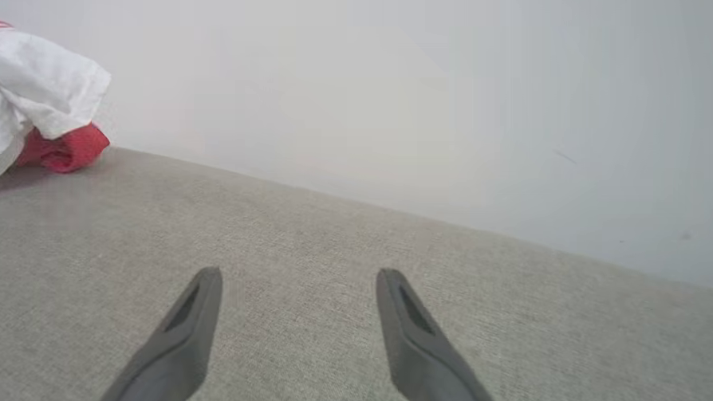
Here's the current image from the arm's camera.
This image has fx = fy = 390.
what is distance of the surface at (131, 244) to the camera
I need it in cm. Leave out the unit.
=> 24.2
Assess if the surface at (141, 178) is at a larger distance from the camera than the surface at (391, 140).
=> no
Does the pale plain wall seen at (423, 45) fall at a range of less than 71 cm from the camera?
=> yes
